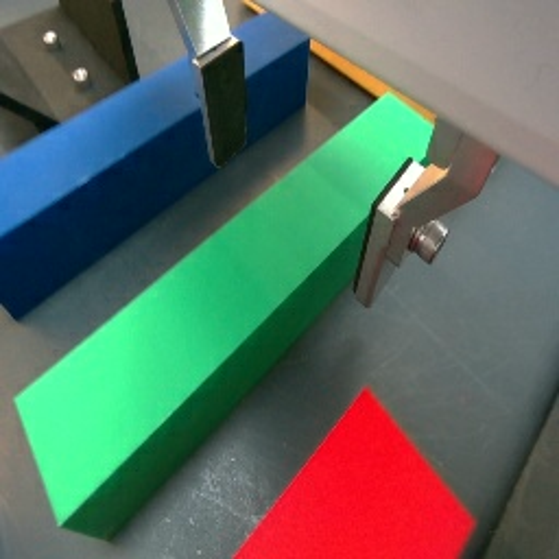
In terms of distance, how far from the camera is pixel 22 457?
13.5 centimetres

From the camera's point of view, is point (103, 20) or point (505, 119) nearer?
point (505, 119)

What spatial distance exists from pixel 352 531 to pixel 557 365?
14.7 centimetres

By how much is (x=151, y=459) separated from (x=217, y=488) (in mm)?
31

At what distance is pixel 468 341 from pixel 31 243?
20.2 centimetres

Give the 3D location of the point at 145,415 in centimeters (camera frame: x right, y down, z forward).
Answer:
(-4.0, 3.2, 10.7)

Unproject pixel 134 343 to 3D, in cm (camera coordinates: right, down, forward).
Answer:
(-4.8, 1.7, 11.8)

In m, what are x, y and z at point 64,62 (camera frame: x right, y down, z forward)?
(-0.153, -0.119, 0.246)

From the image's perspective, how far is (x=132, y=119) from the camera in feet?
0.56

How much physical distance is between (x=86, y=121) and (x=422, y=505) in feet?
0.61

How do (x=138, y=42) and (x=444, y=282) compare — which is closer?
(x=444, y=282)

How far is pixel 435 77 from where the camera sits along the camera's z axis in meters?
0.06

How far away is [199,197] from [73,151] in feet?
0.21

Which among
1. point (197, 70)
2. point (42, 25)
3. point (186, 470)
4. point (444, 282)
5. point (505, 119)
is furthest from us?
point (42, 25)

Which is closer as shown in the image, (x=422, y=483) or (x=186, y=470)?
(x=422, y=483)

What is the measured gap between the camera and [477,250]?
0.18 m

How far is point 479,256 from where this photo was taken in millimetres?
183

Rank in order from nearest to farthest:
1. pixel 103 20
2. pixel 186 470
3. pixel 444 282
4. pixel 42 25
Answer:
1. pixel 186 470
2. pixel 444 282
3. pixel 103 20
4. pixel 42 25

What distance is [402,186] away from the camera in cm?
11.3

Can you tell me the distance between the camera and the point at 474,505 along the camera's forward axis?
0.428 ft

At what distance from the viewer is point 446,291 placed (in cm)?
17.3

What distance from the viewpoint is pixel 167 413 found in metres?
0.11
